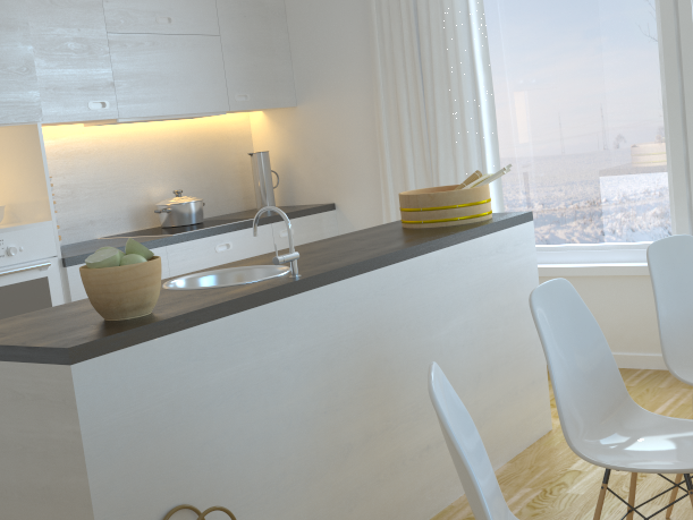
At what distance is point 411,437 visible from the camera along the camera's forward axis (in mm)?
3393

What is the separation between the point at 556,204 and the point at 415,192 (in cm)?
134

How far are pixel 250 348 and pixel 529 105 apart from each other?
9.96 feet

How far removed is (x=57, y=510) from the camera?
7.86ft

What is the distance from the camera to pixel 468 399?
371cm

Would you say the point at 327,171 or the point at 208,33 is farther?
the point at 327,171

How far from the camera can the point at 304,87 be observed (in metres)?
6.05

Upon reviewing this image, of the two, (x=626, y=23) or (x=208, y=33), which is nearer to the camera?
(x=626, y=23)

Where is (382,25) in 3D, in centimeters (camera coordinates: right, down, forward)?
(20, -131, 558)

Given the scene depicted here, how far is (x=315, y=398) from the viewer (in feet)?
9.78

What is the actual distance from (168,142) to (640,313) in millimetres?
2780

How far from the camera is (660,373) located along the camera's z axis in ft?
16.3

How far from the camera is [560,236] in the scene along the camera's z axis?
5.33 metres

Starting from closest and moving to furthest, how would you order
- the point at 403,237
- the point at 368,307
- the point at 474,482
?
1. the point at 474,482
2. the point at 368,307
3. the point at 403,237

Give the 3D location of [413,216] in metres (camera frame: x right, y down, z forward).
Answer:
(0.27, -0.17, 4.02)

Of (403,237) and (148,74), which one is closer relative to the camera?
(403,237)

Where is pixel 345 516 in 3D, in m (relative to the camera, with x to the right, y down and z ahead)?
(0.00, 0.79, 3.09)

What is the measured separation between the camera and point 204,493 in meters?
2.60

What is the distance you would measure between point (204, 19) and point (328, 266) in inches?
110

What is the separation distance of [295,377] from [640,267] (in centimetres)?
263

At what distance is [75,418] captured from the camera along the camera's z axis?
2.30 meters

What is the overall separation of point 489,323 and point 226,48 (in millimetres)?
2573

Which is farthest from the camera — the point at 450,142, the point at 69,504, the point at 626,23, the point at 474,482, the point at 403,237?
the point at 450,142
